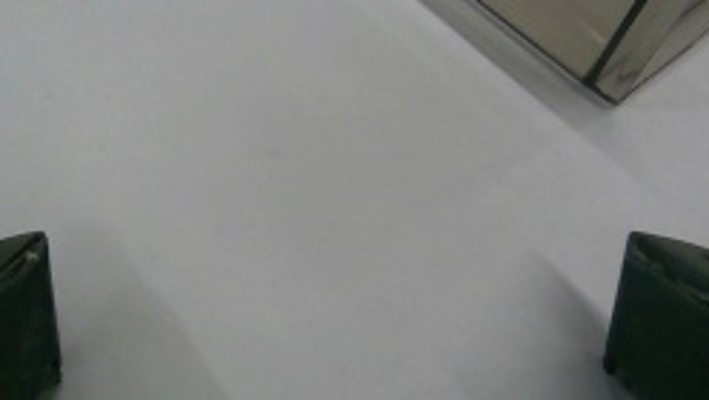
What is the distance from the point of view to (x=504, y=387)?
103mm

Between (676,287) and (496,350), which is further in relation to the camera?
(496,350)

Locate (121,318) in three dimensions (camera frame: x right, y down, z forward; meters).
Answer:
(-0.039, 0.020, 0.100)

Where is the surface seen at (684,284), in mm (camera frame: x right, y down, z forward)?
(39, 10, 78)

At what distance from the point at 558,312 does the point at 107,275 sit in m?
0.078

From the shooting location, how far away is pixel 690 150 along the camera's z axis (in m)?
0.130

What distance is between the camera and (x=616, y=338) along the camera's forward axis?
0.096m

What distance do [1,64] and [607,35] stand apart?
12.0cm

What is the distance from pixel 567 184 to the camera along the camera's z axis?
12.3 centimetres

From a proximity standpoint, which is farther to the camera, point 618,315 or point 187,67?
point 187,67

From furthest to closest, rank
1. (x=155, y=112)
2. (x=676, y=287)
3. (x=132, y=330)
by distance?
(x=155, y=112), (x=132, y=330), (x=676, y=287)

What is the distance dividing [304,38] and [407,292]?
60 mm

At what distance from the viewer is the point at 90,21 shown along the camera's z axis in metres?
0.131

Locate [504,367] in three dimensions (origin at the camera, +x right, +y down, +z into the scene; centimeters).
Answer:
(2.4, 2.7, 10.4)

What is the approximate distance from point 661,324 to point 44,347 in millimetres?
80

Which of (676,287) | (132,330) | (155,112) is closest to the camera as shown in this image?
(676,287)

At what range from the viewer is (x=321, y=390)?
99 millimetres

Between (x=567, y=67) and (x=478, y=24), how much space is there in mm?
21

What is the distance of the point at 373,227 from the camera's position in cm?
11.4

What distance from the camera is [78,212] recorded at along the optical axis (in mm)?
109

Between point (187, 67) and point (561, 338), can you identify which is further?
point (187, 67)

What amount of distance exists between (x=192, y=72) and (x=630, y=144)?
8.8 cm

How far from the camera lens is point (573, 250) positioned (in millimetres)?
116
